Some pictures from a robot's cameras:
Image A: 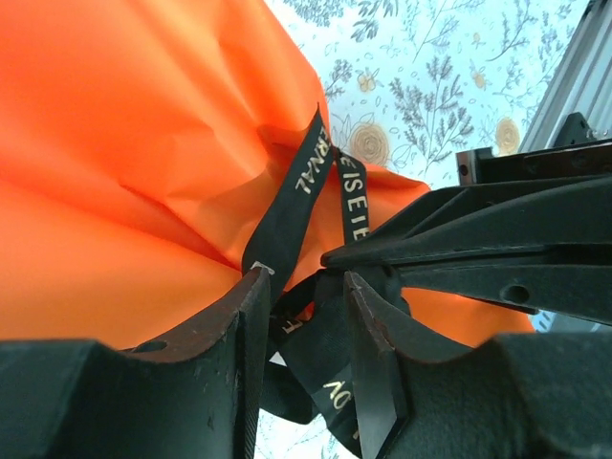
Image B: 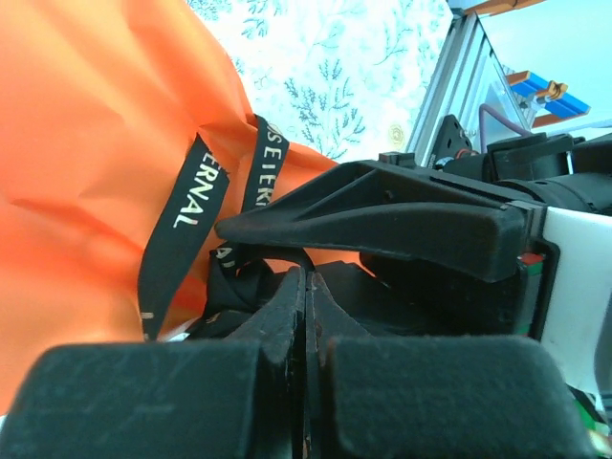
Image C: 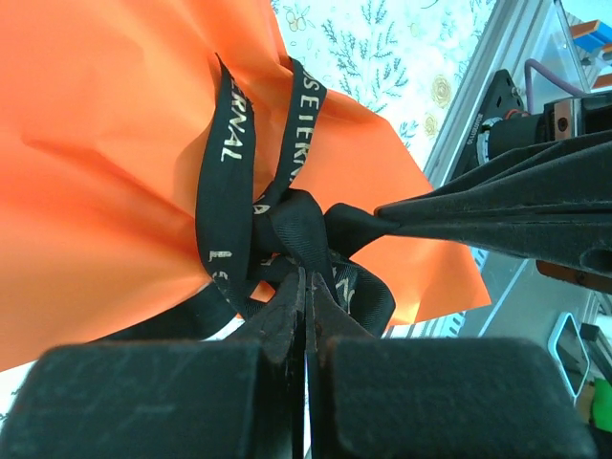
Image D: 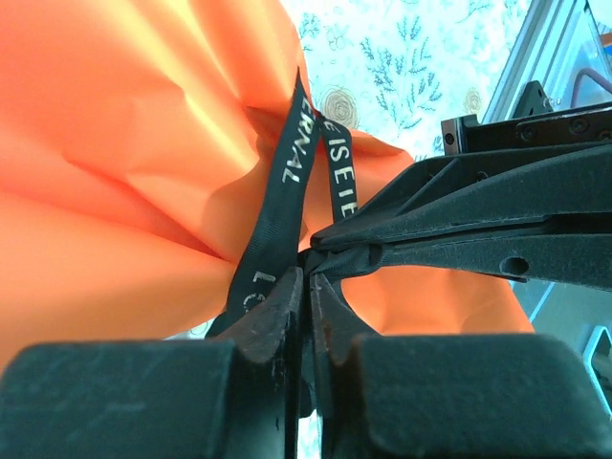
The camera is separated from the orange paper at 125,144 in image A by 17.3 centimetres.
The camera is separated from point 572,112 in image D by 14.5 centimetres.
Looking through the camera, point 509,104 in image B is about 65.0 centimetres away.
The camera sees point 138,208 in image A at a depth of 18.2 centimetres.
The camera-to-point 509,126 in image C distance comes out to 38.8 centimetres.
